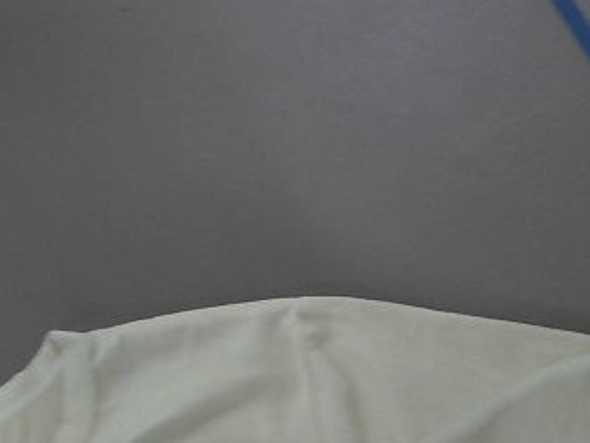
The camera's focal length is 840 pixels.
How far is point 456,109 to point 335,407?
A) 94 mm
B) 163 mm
B

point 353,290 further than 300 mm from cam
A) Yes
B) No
A

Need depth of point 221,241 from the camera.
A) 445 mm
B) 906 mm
A

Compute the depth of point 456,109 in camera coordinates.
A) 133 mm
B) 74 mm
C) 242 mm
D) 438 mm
D

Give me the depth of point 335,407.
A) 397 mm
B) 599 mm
A

